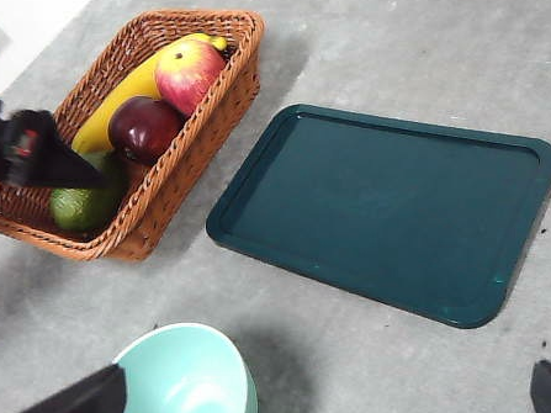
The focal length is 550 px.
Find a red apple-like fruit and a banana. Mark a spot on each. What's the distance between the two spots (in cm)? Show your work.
Red apple-like fruit: pixel (144, 125), depth: about 51.0 cm
Banana: pixel (90, 139), depth: about 54.7 cm
Difference in the image plane: about 6.6 cm
Depth difference = 54.7 - 51.0 = 3.7 cm
Straight-line distance = sqrt(difference in the image plane^2 + depth difference^2) = sqrt(6.6^2 + 3.7^2) = 7.6 cm
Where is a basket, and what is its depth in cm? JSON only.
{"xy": [16, 213], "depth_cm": 54.4}
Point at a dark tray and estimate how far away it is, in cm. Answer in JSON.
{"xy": [411, 216], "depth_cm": 43.4}
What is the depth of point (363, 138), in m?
0.497
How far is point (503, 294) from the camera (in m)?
0.372
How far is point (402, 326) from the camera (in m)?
0.392
